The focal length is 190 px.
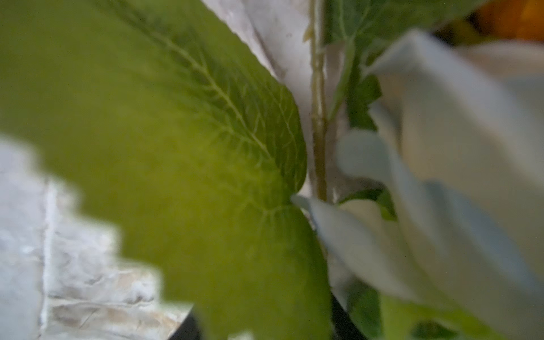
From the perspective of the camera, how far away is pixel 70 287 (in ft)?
0.326

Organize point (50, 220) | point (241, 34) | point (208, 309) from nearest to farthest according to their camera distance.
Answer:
point (208, 309)
point (241, 34)
point (50, 220)

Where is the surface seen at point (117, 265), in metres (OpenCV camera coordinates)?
(-0.076, 0.045, 0.096)

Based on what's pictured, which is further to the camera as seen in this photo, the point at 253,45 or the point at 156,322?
the point at 156,322

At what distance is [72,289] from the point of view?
0.100 m

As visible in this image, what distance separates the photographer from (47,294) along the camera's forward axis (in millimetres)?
101

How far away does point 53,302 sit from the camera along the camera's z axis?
102 mm

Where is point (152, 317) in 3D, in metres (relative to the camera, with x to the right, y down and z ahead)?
(-0.063, 0.075, 0.103)

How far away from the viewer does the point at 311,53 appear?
7.1cm

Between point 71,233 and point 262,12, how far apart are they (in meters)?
0.125

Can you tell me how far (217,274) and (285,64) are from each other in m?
0.068

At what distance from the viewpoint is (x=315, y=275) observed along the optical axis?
6.4 centimetres

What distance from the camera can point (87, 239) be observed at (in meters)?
0.092

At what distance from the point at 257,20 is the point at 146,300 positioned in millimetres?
133

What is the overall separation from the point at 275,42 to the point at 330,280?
9.9cm

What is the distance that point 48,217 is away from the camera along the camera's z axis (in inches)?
3.52

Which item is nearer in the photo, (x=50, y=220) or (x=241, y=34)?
(x=241, y=34)

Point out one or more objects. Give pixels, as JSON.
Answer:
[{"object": "big leaf", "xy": [176, 146]}, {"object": "white rose", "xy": [441, 146]}]
